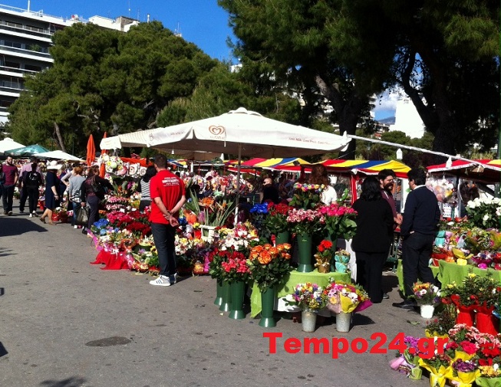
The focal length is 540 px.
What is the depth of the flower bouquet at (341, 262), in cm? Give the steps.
Opposite edges: (342, 249), (342, 272)
True span ~ 26.0 cm
Span in pixels = 272 - 249 = 23 px
Depth = focal length * true span / span in pixels = 540 * 26.0 / 23 = 610.4 cm
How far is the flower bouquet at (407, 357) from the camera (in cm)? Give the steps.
Opposite edges: (411, 336), (411, 379)
True span ~ 35.5 cm
Span in pixels = 379 - 336 = 43 px
Depth = focal length * true span / span in pixels = 540 * 35.5 / 43 = 445.8 cm
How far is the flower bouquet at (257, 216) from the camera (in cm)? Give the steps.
Opposite edges: (258, 203), (258, 229)
True span ~ 35.0 cm
Span in pixels = 229 - 203 = 26 px
Depth = focal length * true span / span in pixels = 540 * 35.0 / 26 = 726.9 cm
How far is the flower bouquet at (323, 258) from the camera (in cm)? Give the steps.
Opposite edges: (325, 239), (320, 272)
True span ~ 36.1 cm
Span in pixels = sqrt((325 - 320)**2 + (272 - 239)**2) = 33 px
Depth = focal length * true span / span in pixels = 540 * 36.1 / 33 = 590.7 cm
